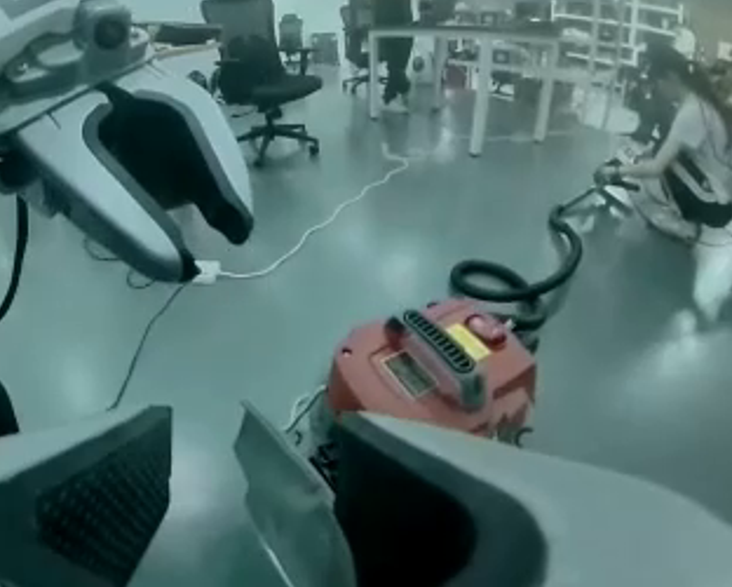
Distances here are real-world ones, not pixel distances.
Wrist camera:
Between the spot at pixel <141, 8> and the spot at pixel <407, 167>, the distance is 2.867 metres.
The Euclidean distance from the spot at pixel <202, 177> to the spot at pixel <296, 304> measures 0.808 metres.
Looking through the camera, the spot at pixel <116, 19> is about 0.101 metres away.
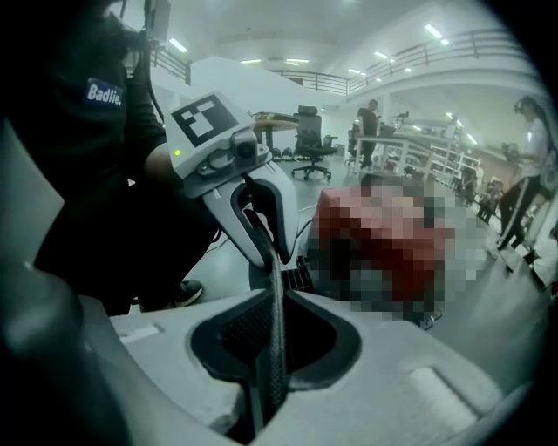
Between the spot at pixel <199, 168> and the spot at pixel <268, 102>, the distance is 3.736 metres.
The Euclidean distance from the spot at pixel <387, 157> to the spot at pixel <282, 158> measures 2.701 metres.
Looking through the camera, the spot at pixel <199, 168> is about 0.111 metres away.
